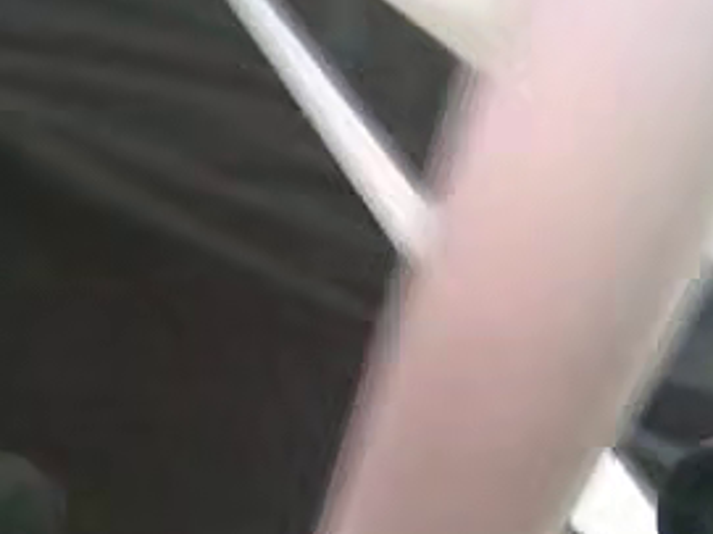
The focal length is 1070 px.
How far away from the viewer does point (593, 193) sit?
0.11 meters

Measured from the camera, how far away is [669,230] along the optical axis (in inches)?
4.31

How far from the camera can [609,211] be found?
106 mm

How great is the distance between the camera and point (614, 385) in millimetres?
118
